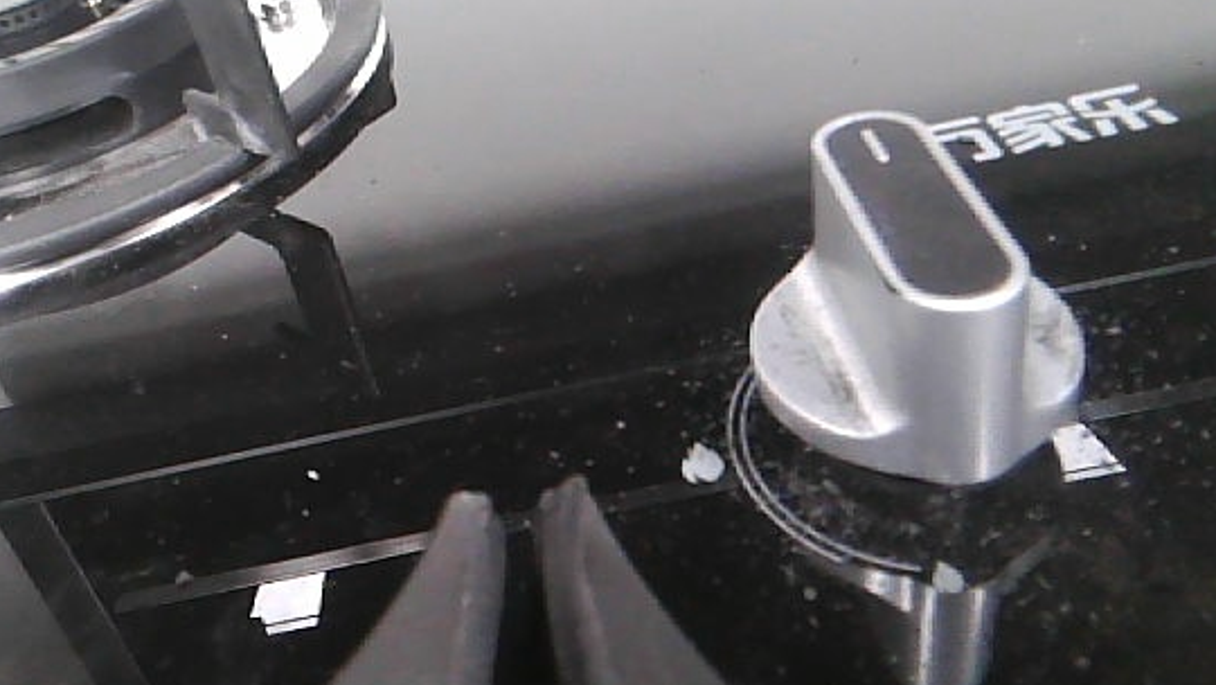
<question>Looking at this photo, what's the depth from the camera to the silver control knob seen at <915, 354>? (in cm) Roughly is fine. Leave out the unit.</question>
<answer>13</answer>
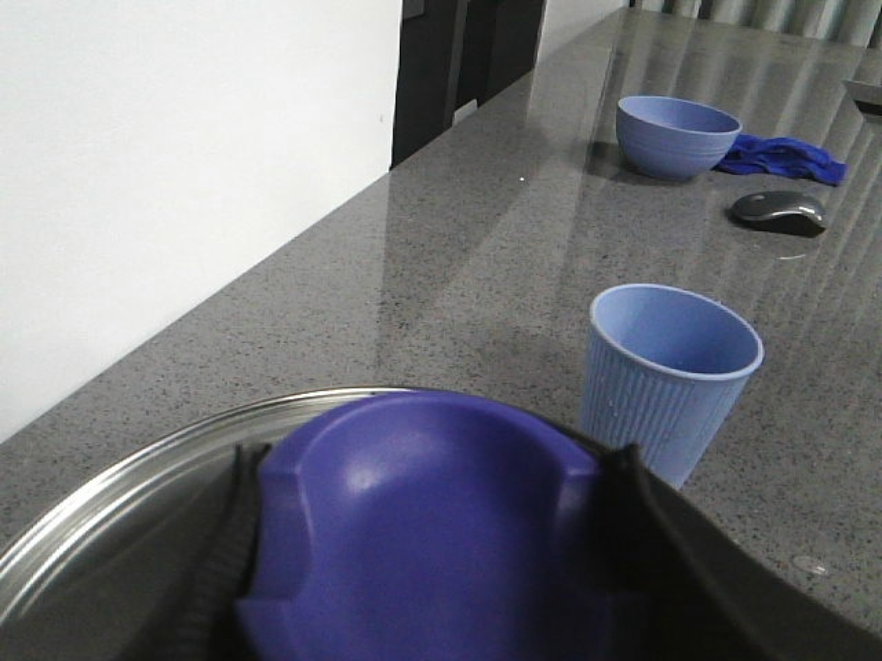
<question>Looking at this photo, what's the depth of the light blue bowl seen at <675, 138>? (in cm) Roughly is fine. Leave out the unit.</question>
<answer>76</answer>
